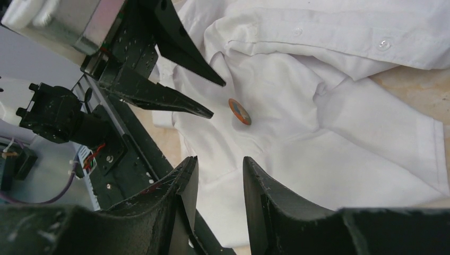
| fingertips to the tiny round orange-rimmed pale brooch along approach axis (millimeters) | 130 |
| the tiny round orange-rimmed pale brooch horizontal offset from tool tip (millimeters; positive means right) | 23 |
| the fabric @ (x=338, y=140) offset from gripper (L/R) (millimeters; use signs: + is right) | 130 |
